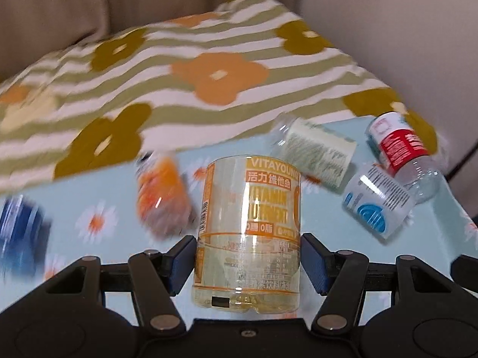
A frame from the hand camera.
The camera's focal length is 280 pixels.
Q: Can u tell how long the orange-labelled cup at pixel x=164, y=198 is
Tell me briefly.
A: 3.9 inches or so.
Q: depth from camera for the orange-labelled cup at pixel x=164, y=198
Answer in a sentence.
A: Its depth is about 11.1 inches.
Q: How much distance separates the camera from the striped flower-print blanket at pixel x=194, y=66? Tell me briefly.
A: Around 32.9 inches.
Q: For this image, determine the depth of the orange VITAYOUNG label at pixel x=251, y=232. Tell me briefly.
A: Approximately 5.1 inches.
